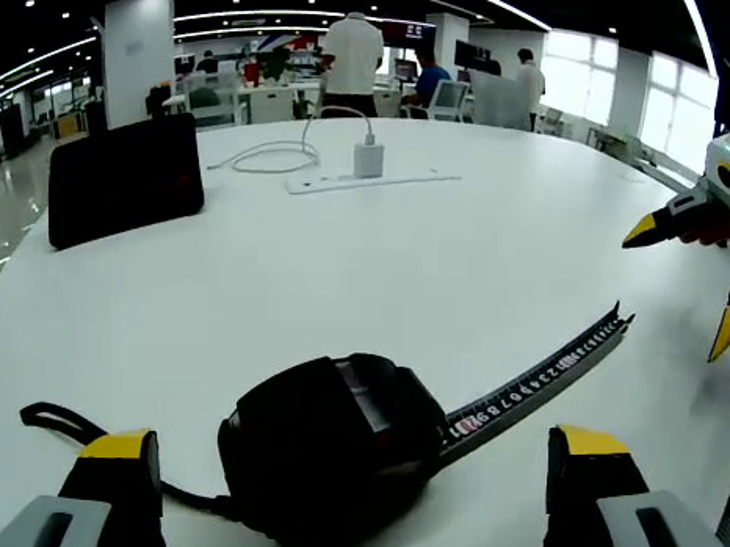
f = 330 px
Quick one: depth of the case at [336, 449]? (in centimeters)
8.3 centimeters
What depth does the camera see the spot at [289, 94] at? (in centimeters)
286.7 centimeters
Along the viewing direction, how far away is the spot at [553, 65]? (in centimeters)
460.5 centimeters
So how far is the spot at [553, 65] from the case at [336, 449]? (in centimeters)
699.6 centimeters
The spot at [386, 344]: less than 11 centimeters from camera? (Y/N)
N
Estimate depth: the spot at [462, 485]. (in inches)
5.6 inches
